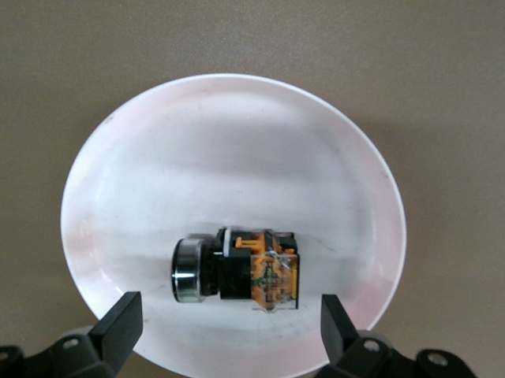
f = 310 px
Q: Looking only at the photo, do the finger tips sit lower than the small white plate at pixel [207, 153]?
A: Yes.
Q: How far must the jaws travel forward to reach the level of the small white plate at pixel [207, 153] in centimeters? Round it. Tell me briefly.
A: About 1 centimeter, forward only.
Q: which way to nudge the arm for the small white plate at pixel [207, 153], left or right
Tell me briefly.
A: Confirmed: left.
